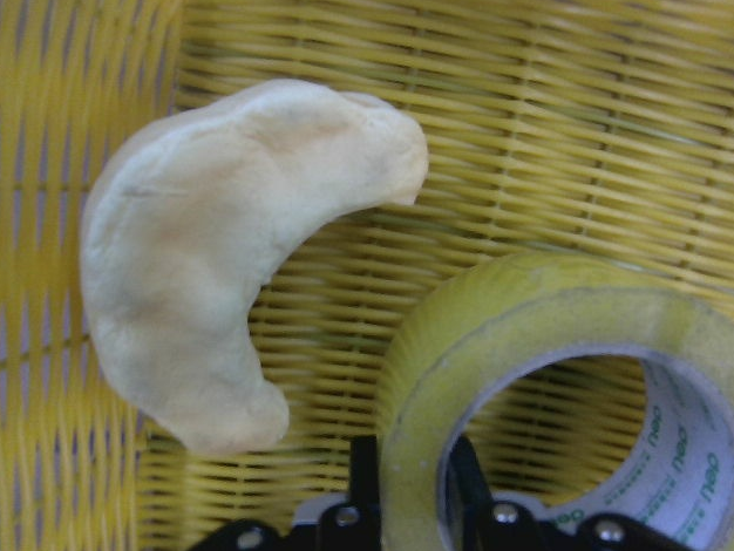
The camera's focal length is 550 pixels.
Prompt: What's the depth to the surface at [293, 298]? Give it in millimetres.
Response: 184

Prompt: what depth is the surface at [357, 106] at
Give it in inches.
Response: 5.5

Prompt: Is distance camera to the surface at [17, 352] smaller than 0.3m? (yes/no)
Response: yes

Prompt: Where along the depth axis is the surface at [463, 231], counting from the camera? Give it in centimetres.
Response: 18.1

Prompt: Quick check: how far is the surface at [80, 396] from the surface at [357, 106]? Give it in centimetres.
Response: 11.7

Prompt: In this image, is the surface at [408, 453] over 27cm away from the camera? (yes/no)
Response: no

